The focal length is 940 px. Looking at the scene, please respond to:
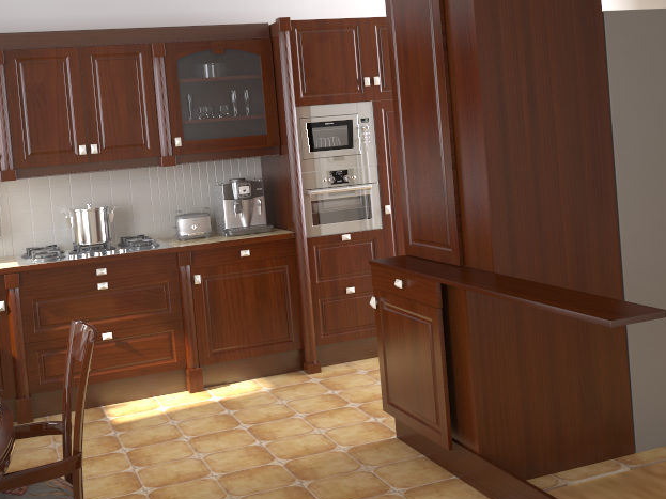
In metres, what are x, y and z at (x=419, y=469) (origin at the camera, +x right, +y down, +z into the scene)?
(0.34, 0.87, 3.85)

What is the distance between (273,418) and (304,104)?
1.81 m

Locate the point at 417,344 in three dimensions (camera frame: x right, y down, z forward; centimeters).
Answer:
(33, 37, 379)

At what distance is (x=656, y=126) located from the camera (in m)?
3.74

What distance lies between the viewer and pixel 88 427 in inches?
189

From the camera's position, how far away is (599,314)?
267cm

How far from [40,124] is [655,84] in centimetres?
313

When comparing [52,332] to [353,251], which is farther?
[353,251]

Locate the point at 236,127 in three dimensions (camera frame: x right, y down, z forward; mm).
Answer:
(-554, -702, 5404)

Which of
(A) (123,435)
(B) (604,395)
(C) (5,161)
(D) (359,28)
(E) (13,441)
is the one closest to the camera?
(E) (13,441)

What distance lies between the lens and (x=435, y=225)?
3880 mm

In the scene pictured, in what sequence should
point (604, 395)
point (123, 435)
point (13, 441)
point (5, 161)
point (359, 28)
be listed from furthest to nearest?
point (359, 28)
point (5, 161)
point (123, 435)
point (604, 395)
point (13, 441)

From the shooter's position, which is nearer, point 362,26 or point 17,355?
point 17,355

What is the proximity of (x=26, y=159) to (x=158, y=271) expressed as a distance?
3.03 ft

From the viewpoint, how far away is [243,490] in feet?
12.4

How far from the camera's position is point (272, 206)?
583 cm

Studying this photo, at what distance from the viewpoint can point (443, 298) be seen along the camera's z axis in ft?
12.0

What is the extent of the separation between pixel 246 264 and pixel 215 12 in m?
1.62

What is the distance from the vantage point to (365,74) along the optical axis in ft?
18.1

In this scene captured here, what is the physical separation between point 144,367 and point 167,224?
37.9 inches

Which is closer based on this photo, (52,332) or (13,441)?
(13,441)

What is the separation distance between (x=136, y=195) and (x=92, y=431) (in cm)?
154

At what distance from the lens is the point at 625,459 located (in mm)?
3763
